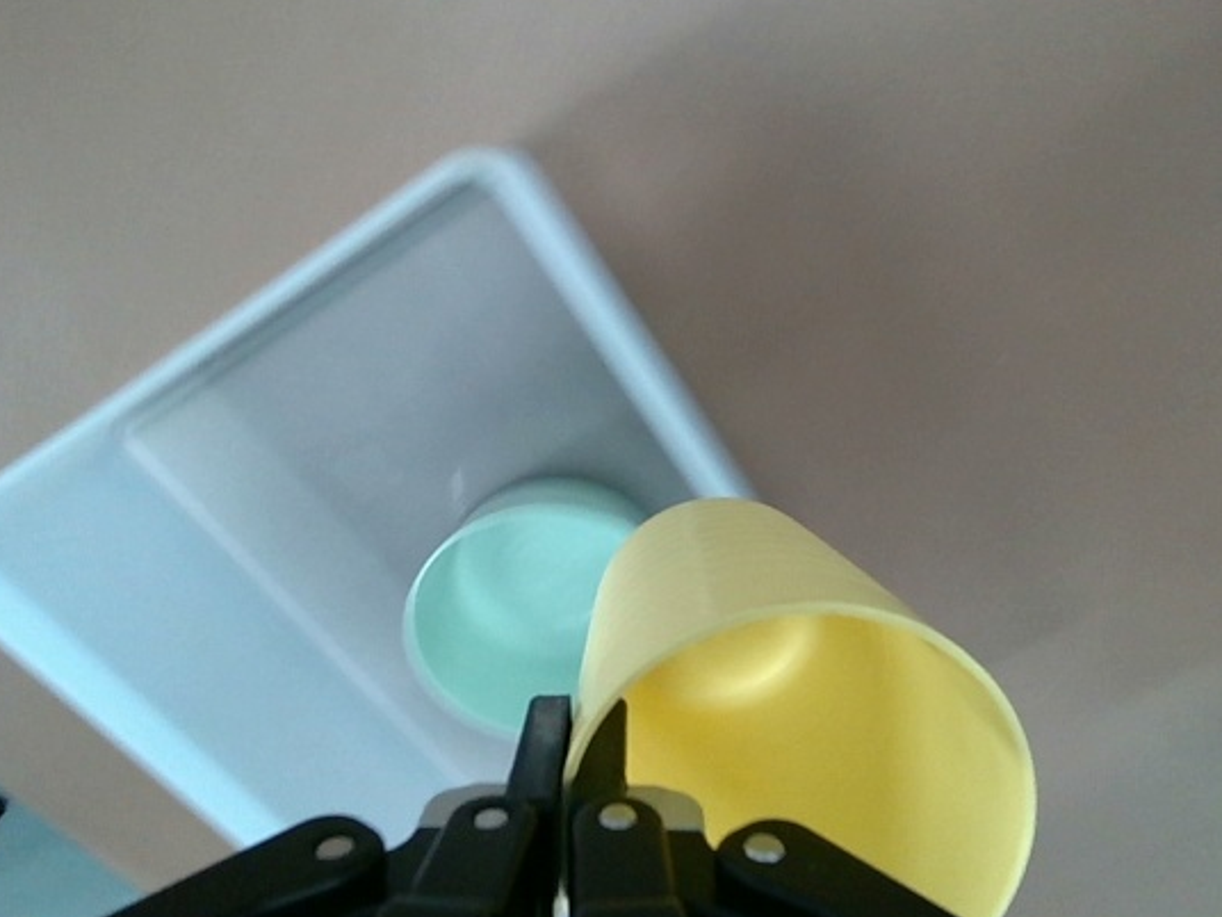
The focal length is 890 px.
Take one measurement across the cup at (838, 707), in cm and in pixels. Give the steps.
True size ~ 8.3 cm
Endpoints: (591, 628), (1034, 770)
Size in the image = sqrt((1034 - 591)**2 + (770 - 628)**2) = 465 px
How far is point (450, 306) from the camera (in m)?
0.36
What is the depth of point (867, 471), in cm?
39.6
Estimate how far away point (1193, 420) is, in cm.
38.9
